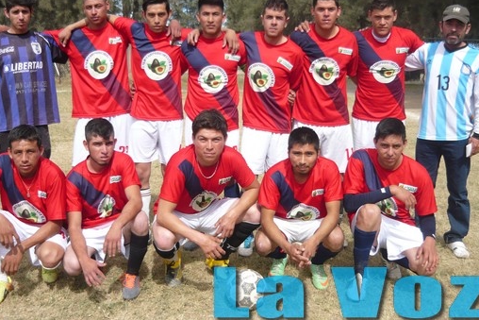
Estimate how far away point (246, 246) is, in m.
4.026
